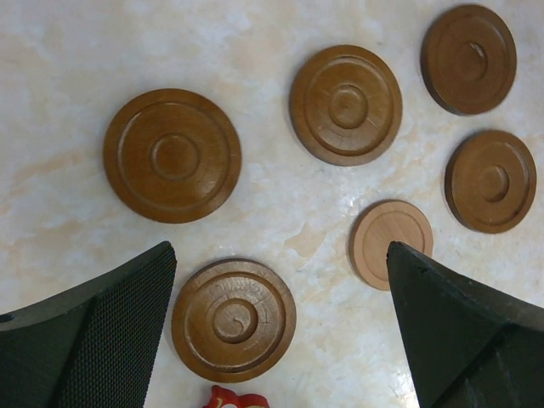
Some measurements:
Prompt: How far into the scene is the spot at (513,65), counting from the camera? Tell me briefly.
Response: Somewhere near 14.7 inches.

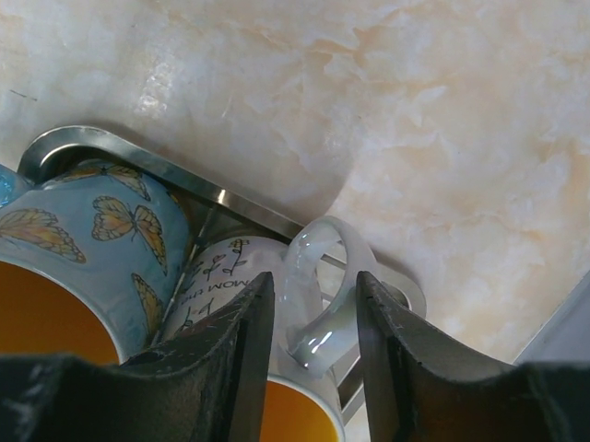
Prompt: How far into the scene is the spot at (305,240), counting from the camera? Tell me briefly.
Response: Somewhere near 8.3 inches.

